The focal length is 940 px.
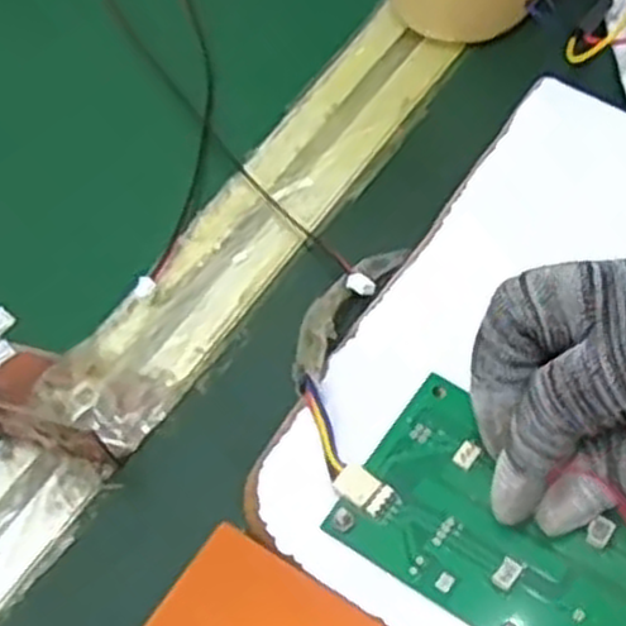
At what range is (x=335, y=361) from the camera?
1.075 feet

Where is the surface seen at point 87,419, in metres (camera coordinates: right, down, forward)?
(-0.079, 0.039, 0.344)

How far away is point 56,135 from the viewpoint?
579mm

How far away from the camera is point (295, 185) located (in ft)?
1.28

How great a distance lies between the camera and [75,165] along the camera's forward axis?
58.3 cm

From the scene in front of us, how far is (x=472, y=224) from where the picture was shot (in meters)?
0.34

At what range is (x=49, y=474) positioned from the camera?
34.1 centimetres

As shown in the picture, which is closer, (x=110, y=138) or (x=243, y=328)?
(x=243, y=328)

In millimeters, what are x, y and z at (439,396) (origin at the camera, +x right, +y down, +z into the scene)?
(43, 28, 314)

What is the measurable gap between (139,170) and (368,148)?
0.24 meters

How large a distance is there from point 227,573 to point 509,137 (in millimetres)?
193

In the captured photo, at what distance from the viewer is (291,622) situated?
0.28 meters

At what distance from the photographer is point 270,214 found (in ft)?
1.26

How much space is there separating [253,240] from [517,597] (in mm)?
176

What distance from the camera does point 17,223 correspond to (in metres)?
0.57

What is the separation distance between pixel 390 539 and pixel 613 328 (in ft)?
0.32

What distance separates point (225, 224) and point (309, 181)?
38 mm

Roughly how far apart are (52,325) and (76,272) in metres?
0.04

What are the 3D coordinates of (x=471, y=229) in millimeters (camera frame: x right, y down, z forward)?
(58, -29, 342)
